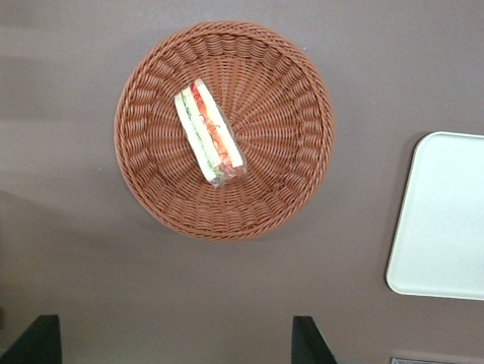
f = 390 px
Best lateral move for the gripper to line up with the sandwich: right.
Toward the basket near x=287, y=190, the sandwich must move in the image in this vertical direction: down.
For the sandwich to get to the basket near x=287, y=190, it must be dragged across the image to the right.
